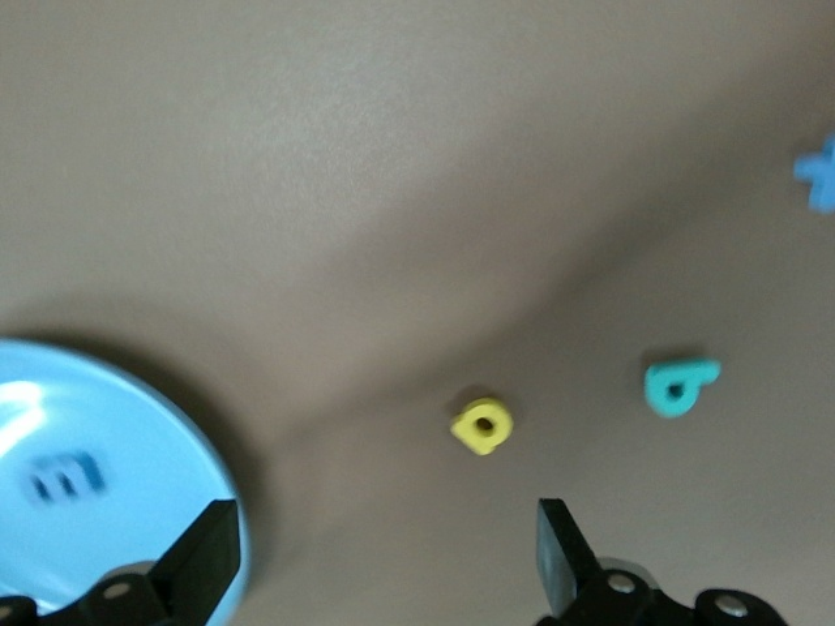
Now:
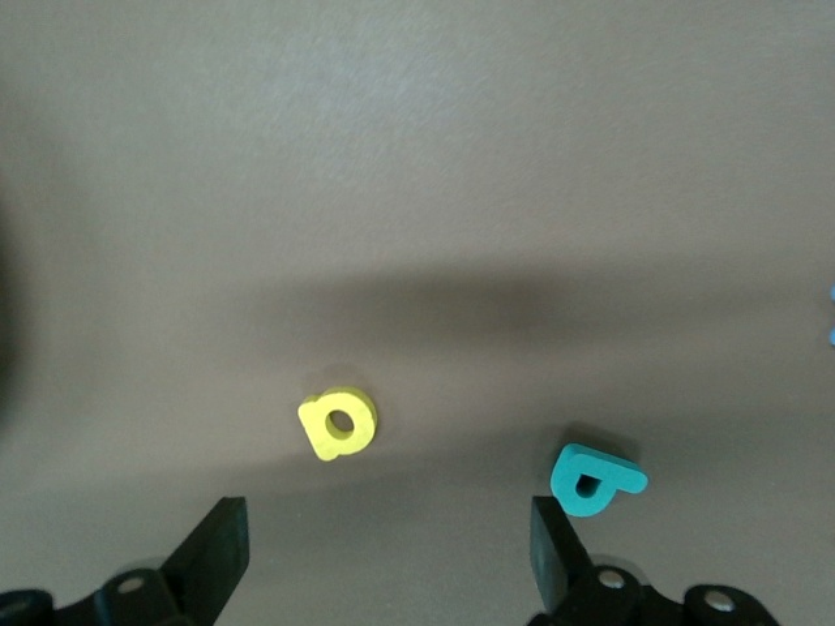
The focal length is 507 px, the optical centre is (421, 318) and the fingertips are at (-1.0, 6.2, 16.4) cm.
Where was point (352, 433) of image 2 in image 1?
[496, 428]
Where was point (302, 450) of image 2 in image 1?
[466, 454]
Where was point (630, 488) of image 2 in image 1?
[709, 378]
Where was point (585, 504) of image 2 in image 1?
[679, 404]
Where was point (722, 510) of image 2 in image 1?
[791, 360]
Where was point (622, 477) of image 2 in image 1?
[700, 373]
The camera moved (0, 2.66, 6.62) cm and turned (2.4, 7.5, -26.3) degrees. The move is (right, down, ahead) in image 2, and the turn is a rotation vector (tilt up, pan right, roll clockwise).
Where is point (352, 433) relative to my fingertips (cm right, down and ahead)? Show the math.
Same point in image 1: (496, 428)
Lens distortion: small
Without the rotation = (496, 428) rotated by (-2.4, -7.5, 26.3) degrees = (370, 456)
Disparity in y = 456 − 433 = 23 px
Pixels from centre = 456 − 318 = 138 px
Depth = (focal length × move down − pixels from centre × move ahead) ÷ disparity = (507 × 2.66 − 138 × 6.62) ÷ 23 = (1348.62 − 913.56) ÷ 23 = 435.06 ÷ 23 = 18.9 cm
Right of the camera = (x − centre x) × depth ÷ focal length = (352 − 421) × 18.9 ÷ 507 = -2.6 cm
Down from the camera = (y − centre y) × depth ÷ focal length = (433 − 318) × 18.9 ÷ 507 = 4.3 cm
Offset = (right, down, depth) − fingertips = (-2.6, 4.3, 18.9) − (-1.0, 6.2, 16.4) = (-1.6, -1.9, 2.5) cm
If I closed now, would that point be between the fingertips? no
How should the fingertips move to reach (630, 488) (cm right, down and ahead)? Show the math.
Same point in image 1: (709, 378)
Lens distortion: small
Without the rotation = (709, 378) rotated by (-2.4, -7.5, 26.3) degrees = (574, 497)
Disparity in x = 574 − 630 = -56 px
Pixels from centre = 574 − 421 = 153 px
Depth = (focal length × move right − pixels from centre × move ahead) ÷ disparity = (507 × 0 − 153 × 6.62) ÷ (-56) = (0 − 1012.86) ÷ (-56) = -1012.86 ÷ (-56) = 18.1 cm
Right of the camera = (x − centre x) × depth ÷ focal length = (630 − 421) × 18.1 ÷ 507 = 7.5 cm
Down from the camera = (y − centre y) × depth ÷ focal length = (488 − 318) × 18.1 ÷ 507 = 6.1 cm
Offset = (right, down, depth) − fingertips = (7.5, 6.1, 18.1) − (-1.0, 6.2, 16.4) = (8.5, -0.1, 1.7) cm
If I closed now, would that point be between the fingertips? no
